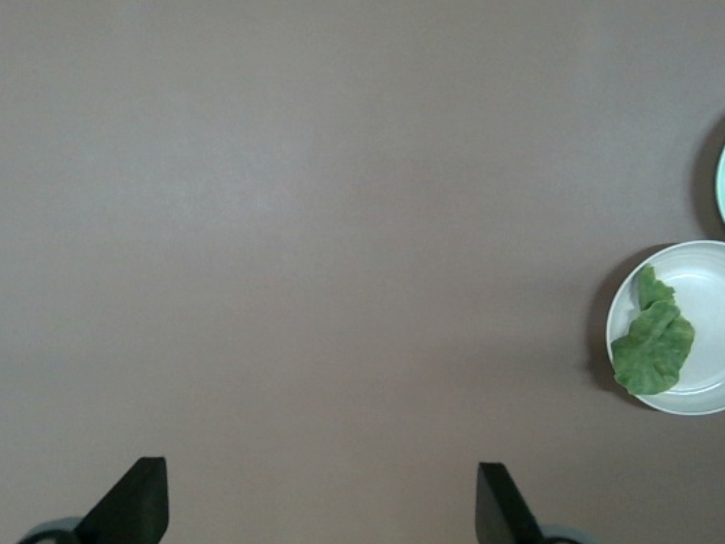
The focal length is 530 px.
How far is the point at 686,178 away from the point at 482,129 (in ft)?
0.761

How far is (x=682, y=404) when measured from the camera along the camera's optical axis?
23.51 inches

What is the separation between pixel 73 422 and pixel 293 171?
418 millimetres

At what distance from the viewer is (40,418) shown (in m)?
0.648

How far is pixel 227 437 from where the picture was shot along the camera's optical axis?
639mm

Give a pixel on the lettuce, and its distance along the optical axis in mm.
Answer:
(652,343), 583 mm

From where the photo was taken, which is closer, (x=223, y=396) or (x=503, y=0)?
(x=503, y=0)

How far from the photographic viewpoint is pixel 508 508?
0.122 meters

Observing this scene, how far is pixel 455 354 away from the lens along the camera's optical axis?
61.8 cm

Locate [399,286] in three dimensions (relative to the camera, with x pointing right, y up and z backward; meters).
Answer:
(0.043, -0.018, -0.613)

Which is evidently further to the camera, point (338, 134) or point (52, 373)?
point (52, 373)

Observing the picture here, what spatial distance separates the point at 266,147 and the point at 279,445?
0.357 m

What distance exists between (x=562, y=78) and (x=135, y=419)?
0.643 metres

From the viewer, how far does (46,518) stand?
66.1 centimetres

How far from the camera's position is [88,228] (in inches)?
24.46

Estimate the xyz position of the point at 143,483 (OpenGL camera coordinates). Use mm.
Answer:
(-58, -56, -136)

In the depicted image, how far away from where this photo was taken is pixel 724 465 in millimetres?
617
